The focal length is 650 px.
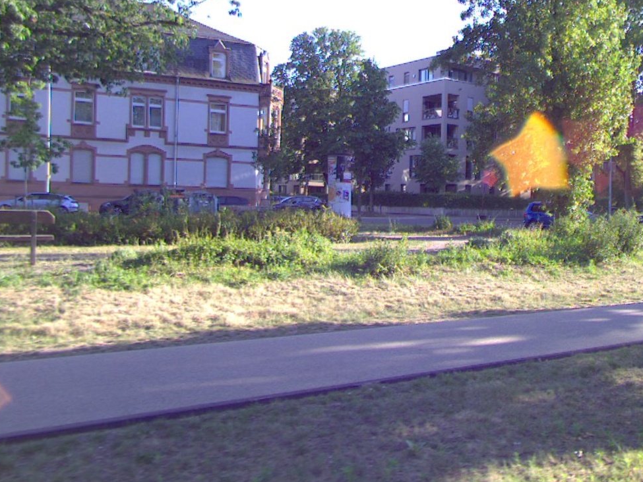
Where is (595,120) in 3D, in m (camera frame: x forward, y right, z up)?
(21.53, 9.48, 3.98)

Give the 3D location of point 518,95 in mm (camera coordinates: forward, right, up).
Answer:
(22917, 7182, 5087)

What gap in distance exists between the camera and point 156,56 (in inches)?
1253

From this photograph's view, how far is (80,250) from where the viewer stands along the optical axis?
12.4 m

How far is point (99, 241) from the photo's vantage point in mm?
14951

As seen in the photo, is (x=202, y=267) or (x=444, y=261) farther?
(x=444, y=261)

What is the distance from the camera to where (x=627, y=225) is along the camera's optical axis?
14.2 m

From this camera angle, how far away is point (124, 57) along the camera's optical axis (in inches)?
1236

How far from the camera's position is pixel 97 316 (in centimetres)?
703

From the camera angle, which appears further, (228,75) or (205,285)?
(228,75)

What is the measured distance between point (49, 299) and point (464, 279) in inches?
225

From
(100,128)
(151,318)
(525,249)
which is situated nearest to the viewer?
(151,318)

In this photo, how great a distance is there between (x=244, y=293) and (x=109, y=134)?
39.7 m

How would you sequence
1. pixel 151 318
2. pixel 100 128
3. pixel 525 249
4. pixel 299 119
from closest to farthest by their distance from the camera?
1. pixel 151 318
2. pixel 525 249
3. pixel 100 128
4. pixel 299 119

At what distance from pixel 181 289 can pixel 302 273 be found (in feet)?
6.10

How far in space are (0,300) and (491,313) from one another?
541 cm

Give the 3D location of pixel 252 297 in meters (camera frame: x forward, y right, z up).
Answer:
(8.14, -0.83, -0.66)

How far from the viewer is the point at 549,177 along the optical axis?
22.1 m

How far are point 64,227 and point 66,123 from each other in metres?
31.9

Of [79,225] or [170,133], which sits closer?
[79,225]

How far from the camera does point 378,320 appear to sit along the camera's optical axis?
7.44 meters

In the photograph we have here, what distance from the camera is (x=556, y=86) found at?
66.4 ft

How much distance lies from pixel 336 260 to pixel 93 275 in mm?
3536
